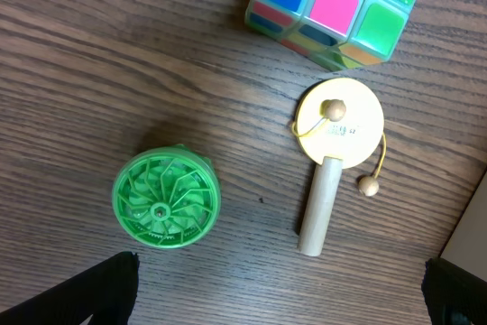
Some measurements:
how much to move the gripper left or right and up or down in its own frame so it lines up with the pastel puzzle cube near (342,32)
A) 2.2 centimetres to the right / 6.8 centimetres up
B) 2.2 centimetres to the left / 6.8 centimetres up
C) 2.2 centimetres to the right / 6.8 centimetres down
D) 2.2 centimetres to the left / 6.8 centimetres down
A) 2.2 centimetres to the right / 6.8 centimetres up
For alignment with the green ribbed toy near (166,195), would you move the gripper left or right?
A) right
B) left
B) left
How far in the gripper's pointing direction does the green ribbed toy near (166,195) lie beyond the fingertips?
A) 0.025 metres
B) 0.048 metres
B) 0.048 metres
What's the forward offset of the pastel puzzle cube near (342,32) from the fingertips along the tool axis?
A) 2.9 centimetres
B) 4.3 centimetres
B) 4.3 centimetres
